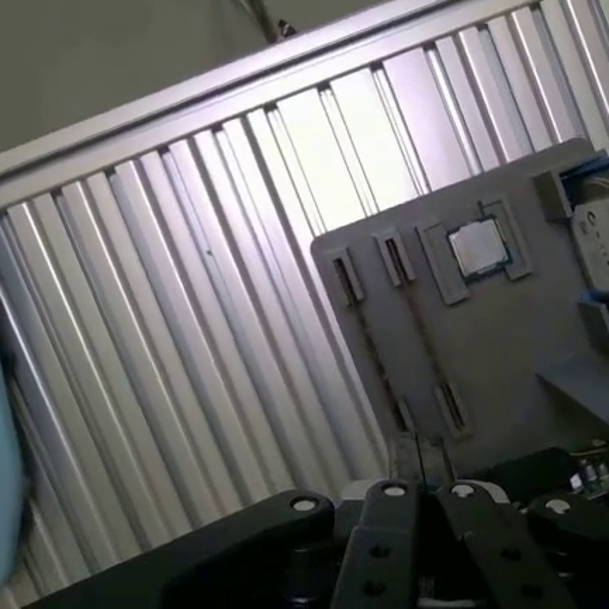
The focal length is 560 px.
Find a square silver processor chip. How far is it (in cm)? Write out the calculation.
Pixel: (480, 251)
Opposite edges: (469, 224), (488, 271)
Size in pixels = √((488 − 469)² + (271 − 224)²) = 51 px
True size ≈ 3.4 cm
Depth = focal length × true size ÷ size in pixels = 560 × 3.4 ÷ 51 = 37.3 cm
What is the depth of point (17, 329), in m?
0.383
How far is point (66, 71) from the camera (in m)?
1.160
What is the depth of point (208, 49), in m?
1.162
